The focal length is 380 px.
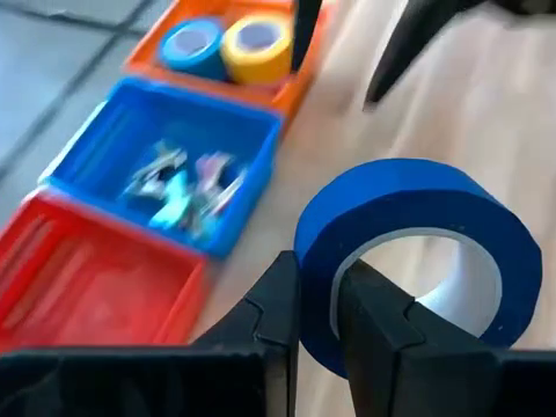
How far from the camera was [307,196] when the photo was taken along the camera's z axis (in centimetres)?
30.2

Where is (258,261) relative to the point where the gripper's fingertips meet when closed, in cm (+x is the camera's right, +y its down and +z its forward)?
(-2.6, 1.9, 17.3)

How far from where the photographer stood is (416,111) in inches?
12.75

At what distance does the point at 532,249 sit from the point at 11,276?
315 millimetres

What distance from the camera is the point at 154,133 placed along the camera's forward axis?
0.347 metres

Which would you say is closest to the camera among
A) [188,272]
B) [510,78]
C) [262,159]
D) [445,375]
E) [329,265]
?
[445,375]

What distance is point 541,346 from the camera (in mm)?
223

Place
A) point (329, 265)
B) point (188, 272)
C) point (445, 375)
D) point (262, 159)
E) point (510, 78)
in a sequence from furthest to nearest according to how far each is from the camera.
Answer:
point (510, 78) → point (188, 272) → point (262, 159) → point (329, 265) → point (445, 375)

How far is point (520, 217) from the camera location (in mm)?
264

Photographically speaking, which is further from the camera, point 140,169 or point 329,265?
point 140,169

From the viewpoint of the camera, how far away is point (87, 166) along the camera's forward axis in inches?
11.89

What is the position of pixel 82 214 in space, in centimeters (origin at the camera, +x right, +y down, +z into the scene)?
(-13.9, 0.5, 26.8)

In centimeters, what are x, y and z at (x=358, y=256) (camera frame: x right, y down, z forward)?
(1.9, 1.1, 8.9)

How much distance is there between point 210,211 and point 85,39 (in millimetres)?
2013

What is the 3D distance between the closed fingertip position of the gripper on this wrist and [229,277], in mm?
179

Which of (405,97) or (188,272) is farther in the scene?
(405,97)

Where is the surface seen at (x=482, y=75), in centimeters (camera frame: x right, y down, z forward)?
(18.2, -11.8, 33.1)

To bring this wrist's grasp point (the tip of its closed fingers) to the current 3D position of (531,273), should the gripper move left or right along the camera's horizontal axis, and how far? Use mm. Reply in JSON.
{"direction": "right", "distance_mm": 49}

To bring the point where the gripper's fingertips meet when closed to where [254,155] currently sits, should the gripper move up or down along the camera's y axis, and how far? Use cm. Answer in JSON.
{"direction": "up", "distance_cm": 6.4}

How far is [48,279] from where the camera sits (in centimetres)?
29.1

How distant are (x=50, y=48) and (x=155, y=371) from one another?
7.625 feet

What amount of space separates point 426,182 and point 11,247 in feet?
0.951

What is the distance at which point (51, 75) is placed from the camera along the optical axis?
177.7 centimetres

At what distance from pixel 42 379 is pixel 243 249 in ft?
0.834

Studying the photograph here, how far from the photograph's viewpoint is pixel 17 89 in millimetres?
1767

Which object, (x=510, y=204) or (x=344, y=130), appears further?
(x=344, y=130)
